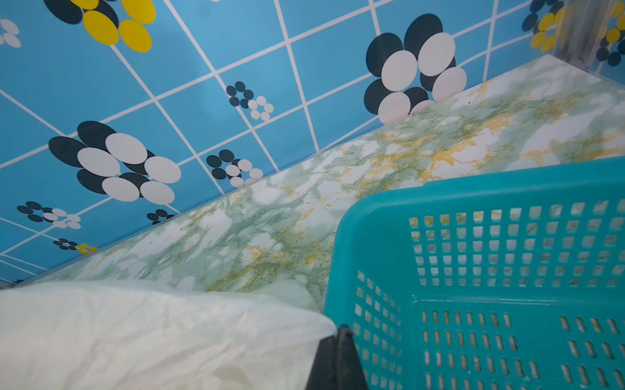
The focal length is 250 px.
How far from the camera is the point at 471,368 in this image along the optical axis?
175 mm

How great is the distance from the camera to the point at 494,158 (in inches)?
10.63

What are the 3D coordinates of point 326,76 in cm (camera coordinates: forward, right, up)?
(36.3, 2.3, 16.4)

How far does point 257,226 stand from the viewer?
370mm

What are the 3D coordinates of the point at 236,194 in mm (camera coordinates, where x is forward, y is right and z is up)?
(442, -130, 1)

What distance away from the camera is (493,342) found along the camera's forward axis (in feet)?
0.583

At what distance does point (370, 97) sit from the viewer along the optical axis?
38.7cm

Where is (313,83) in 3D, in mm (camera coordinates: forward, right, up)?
(369, 4, 155)

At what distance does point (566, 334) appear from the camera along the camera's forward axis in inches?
6.36

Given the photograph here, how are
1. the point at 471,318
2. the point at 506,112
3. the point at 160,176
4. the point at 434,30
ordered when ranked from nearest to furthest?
the point at 471,318 < the point at 506,112 < the point at 434,30 < the point at 160,176

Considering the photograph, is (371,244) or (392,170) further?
(392,170)

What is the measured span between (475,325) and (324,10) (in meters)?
0.359

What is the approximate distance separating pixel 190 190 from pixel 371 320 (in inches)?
16.92

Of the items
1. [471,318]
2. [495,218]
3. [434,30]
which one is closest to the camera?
[495,218]

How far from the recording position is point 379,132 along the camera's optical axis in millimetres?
380

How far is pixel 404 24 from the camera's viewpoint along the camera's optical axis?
32.4 cm

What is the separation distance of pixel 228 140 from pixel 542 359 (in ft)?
1.459

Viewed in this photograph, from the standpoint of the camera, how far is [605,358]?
0.146 m

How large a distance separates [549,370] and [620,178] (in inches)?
5.07

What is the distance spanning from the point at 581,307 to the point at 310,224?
0.861 feet

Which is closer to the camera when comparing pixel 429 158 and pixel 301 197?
pixel 429 158

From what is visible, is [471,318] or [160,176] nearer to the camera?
[471,318]

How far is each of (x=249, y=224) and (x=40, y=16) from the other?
0.320 meters
